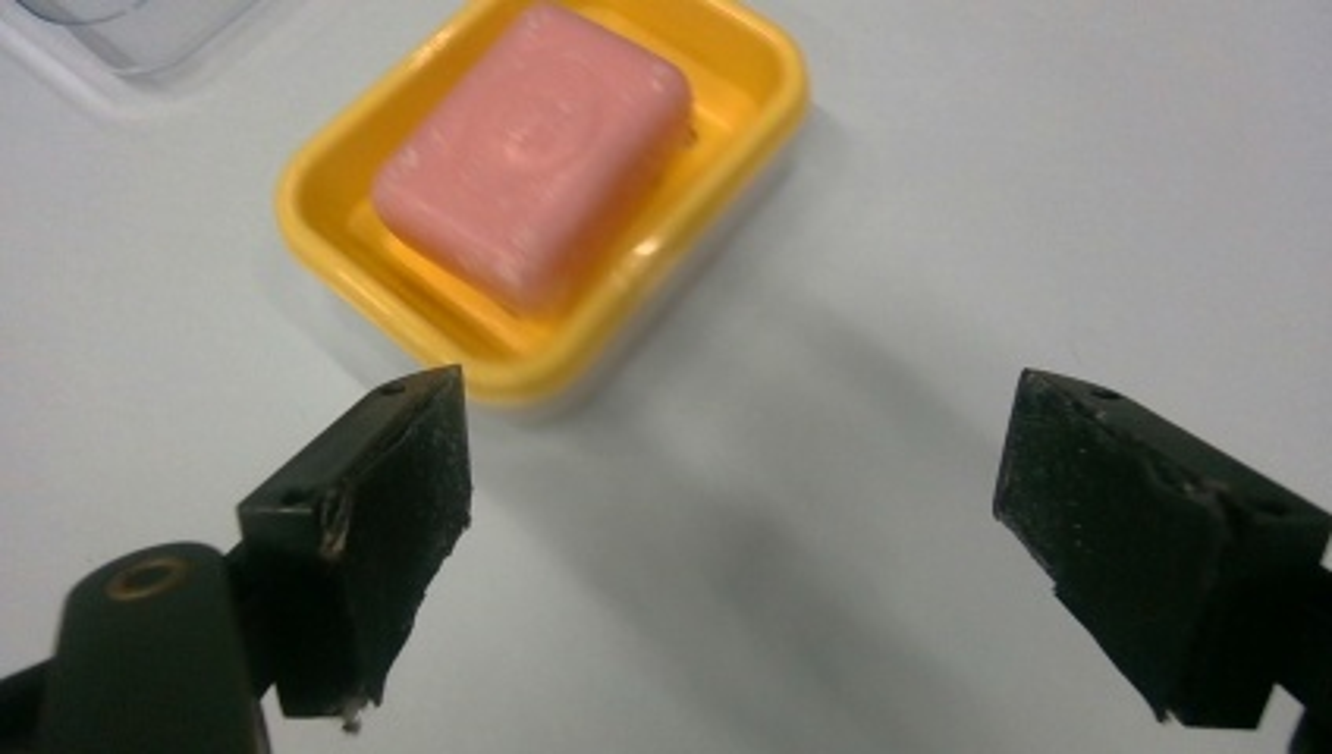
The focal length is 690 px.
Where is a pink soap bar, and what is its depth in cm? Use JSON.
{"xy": [519, 174], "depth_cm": 16.3}
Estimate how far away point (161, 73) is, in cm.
22.4
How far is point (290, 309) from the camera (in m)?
0.198
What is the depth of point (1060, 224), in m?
0.208
